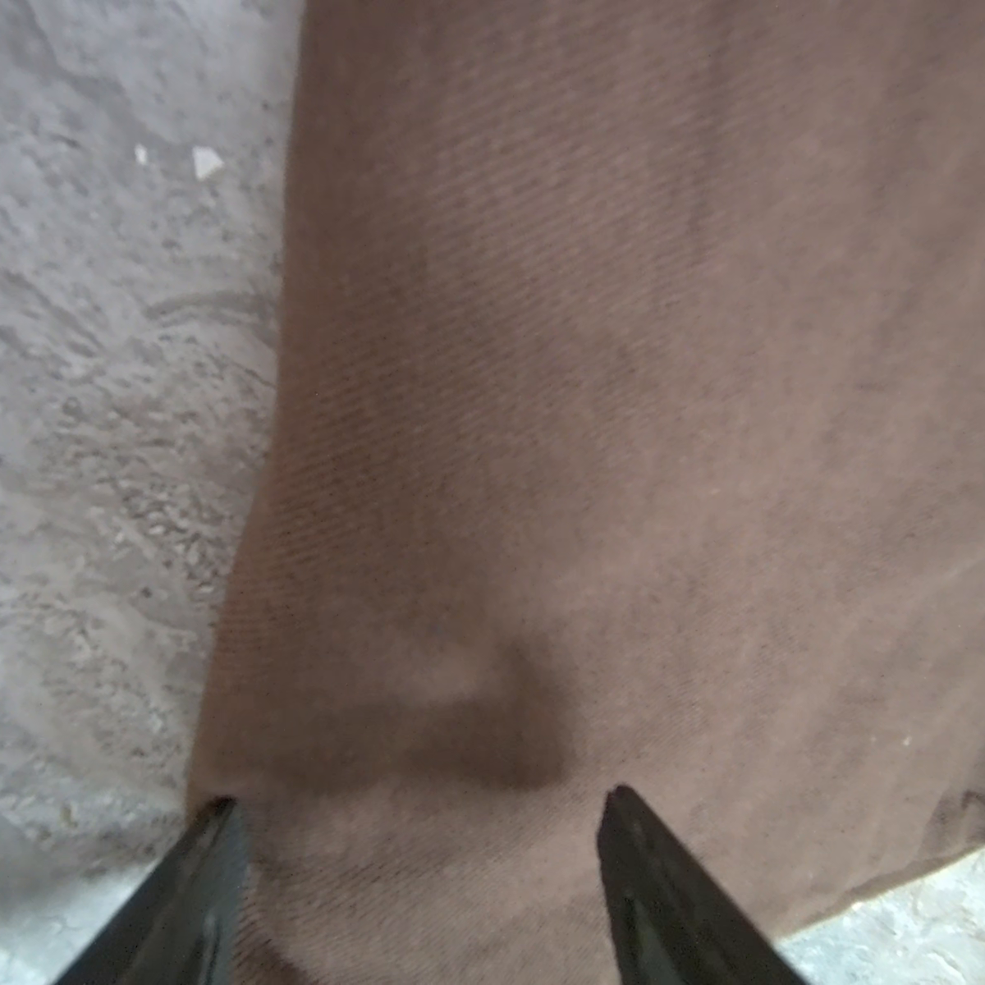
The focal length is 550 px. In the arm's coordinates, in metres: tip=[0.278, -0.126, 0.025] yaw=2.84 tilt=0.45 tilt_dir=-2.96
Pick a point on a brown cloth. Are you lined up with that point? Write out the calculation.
Brown cloth: pixel (900, 474)
Where the gripper would land: (393, 784)
Error right in the picture ≈ 0.095 m
Error up in the picture ≈ 0.052 m
Picture right, in the arm's axes = (cos(yaw), sin(yaw)) = (cos(2.84), sin(2.84)) = (-0.955, 0.297)
Picture up, in the arm's axes = (-sin(yaw), cos(yaw)) = (-0.297, -0.955)
Move = error right * picture right + error up * picture up = 0.095 * (-0.955, 0.297) + 0.052 * (-0.297, -0.955) = (-0.106, -0.021) m
New position = tip + move = (0.278, -0.126) + (-0.106, -0.021) = (0.172, -0.147) m
Distance to move = sqrt((-0.106)^2 + (-0.021)^2) = 0.108 m
Lined up (within 0.02 m)? 0.108 >= 0.02, so no
